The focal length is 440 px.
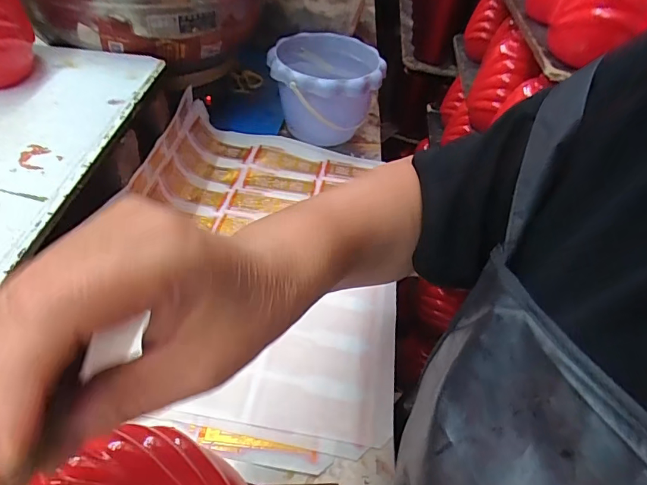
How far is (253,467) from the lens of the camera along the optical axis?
33.8 centimetres

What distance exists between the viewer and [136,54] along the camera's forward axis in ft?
1.649

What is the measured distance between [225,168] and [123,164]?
0.605ft

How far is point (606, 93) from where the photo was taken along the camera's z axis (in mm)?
228

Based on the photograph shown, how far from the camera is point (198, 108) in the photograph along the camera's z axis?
599 millimetres

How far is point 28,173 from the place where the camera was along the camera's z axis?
1.161 ft

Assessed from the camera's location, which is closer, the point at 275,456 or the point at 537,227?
the point at 537,227

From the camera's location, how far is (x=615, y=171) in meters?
0.213

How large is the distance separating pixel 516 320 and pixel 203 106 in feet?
1.699

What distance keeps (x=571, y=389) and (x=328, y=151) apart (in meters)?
0.507

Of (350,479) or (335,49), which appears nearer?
(350,479)

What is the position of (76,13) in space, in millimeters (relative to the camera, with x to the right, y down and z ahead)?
(-261, -243, 470)

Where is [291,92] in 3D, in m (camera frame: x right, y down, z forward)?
(-0.042, -0.198, 0.587)

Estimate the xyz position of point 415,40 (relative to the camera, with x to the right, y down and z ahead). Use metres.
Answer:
(0.285, -0.627, 1.377)

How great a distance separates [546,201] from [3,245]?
0.343 m

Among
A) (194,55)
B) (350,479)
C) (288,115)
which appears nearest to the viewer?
(350,479)

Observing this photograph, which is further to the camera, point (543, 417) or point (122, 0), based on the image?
point (122, 0)

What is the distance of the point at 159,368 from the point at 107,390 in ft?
0.057

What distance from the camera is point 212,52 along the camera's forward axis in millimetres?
557

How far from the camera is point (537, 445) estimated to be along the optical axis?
196 mm

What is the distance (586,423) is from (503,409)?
0.124ft

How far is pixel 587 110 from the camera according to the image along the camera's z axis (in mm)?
235

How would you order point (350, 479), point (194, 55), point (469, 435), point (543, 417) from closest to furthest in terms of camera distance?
point (543, 417), point (469, 435), point (350, 479), point (194, 55)
